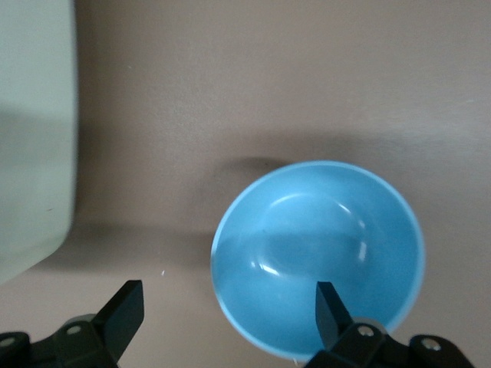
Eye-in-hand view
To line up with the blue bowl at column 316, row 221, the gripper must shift right.
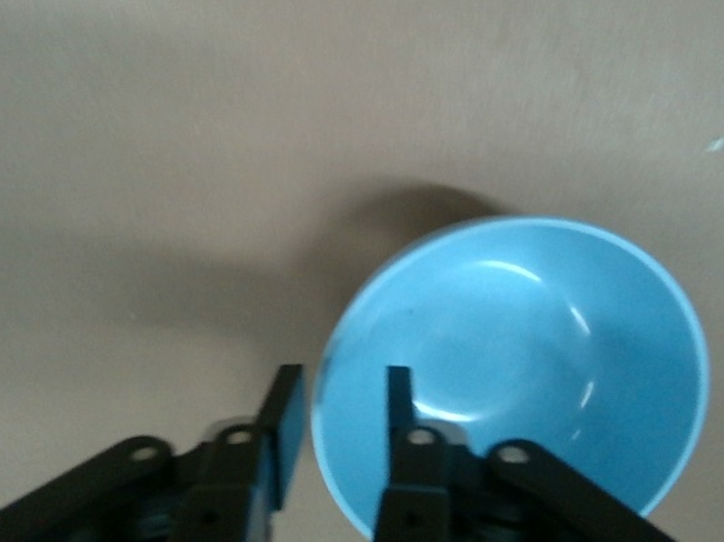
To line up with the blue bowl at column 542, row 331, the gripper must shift right.
